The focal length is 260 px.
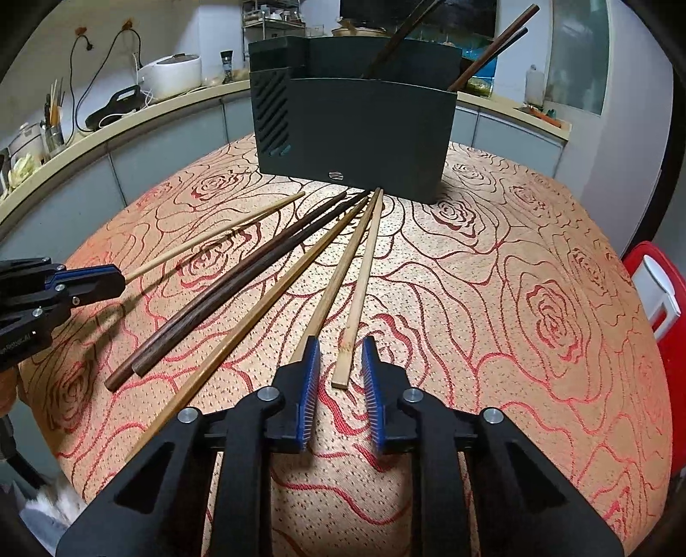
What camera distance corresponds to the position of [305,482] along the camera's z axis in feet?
0.280

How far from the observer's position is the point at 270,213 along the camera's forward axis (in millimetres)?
226

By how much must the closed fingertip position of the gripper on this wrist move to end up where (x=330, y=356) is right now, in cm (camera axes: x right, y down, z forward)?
(-0.6, 0.2, 0.2)

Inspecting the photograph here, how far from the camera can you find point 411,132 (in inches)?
7.90

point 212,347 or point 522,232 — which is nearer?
point 212,347

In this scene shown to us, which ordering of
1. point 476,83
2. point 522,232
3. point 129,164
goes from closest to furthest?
point 522,232 → point 129,164 → point 476,83

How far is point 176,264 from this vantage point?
176 millimetres

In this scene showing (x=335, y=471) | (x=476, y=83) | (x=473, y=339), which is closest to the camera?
(x=335, y=471)

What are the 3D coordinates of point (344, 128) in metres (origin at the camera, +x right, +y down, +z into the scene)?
(0.004, -0.145, 0.221)

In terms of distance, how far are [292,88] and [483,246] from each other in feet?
0.761

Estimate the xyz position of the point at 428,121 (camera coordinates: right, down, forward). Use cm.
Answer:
(7.5, -13.7, 18.7)

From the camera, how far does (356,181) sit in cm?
25.8

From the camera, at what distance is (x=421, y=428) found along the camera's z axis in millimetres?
63

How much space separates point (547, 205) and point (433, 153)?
0.229 m

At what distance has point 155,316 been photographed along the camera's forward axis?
5.55 inches

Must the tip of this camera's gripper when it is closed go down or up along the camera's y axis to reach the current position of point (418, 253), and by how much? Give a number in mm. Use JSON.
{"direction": "up", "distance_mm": 57}

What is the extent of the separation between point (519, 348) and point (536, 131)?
1060mm

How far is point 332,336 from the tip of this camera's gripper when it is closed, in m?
0.013

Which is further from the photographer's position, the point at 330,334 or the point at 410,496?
the point at 330,334

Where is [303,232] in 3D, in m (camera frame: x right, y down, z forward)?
(-0.028, -0.037, 0.198)

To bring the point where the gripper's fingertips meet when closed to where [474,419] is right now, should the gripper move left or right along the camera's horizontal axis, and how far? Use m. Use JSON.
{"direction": "right", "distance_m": 0.042}

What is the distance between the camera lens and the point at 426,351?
133 mm

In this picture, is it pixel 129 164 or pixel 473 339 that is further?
pixel 129 164

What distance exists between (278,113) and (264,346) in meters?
0.233

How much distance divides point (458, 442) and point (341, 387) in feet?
0.210

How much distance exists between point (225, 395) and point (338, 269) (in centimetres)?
10.3

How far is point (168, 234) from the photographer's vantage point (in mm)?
204
